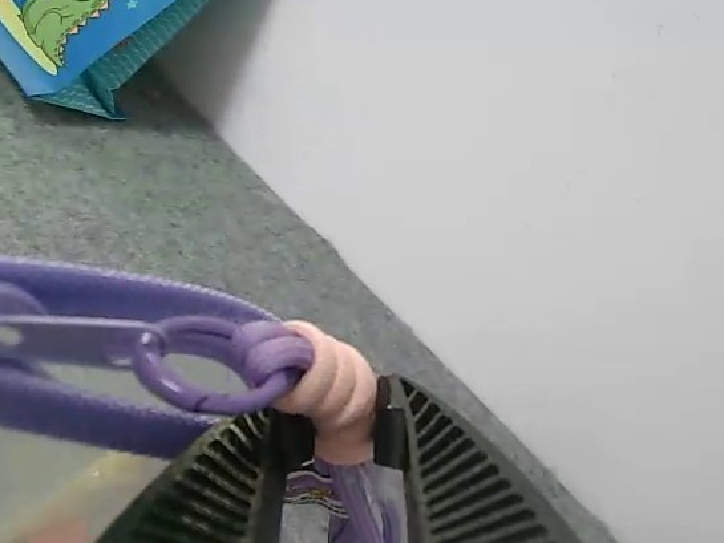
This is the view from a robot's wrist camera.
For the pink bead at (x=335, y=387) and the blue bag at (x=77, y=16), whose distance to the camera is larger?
The blue bag

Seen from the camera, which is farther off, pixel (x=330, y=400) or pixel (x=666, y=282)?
Pixel (x=666, y=282)

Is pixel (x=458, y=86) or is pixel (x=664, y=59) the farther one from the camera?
Pixel (x=458, y=86)

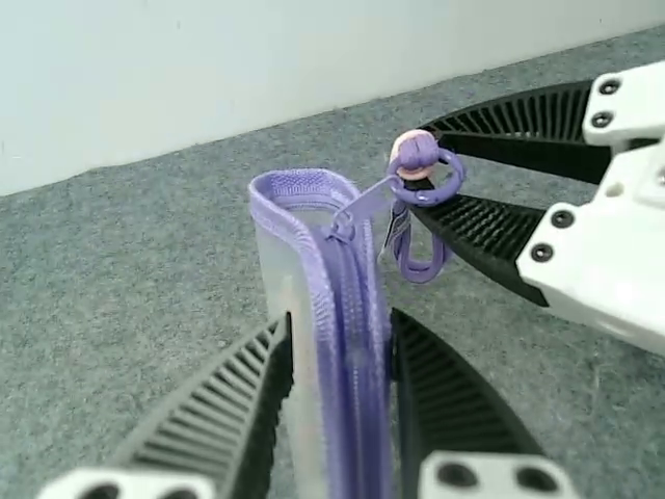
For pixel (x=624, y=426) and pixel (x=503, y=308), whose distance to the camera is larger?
Pixel (x=503, y=308)

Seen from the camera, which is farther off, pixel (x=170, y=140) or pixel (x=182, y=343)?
Pixel (x=170, y=140)

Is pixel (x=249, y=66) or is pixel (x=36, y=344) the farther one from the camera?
Pixel (x=249, y=66)

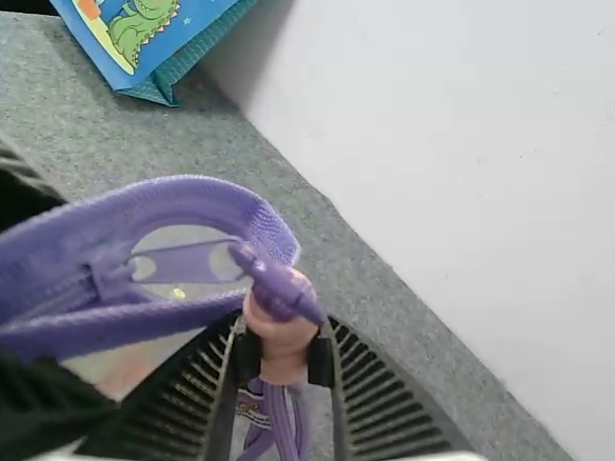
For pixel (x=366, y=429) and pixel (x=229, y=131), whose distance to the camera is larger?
Pixel (x=229, y=131)

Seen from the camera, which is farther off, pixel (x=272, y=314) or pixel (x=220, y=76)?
Pixel (x=220, y=76)

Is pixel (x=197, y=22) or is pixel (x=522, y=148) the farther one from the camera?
Pixel (x=197, y=22)

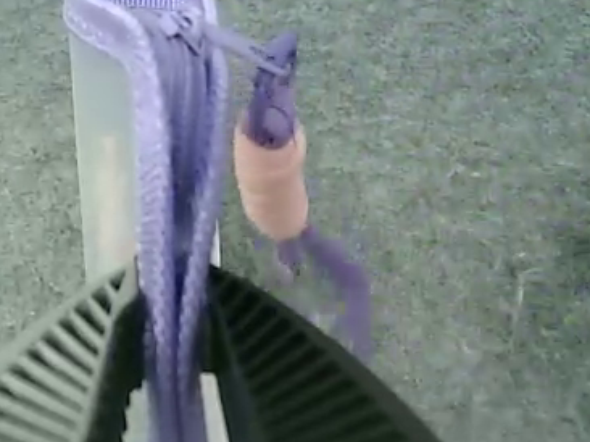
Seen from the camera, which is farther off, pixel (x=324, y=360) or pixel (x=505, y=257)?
Pixel (x=505, y=257)

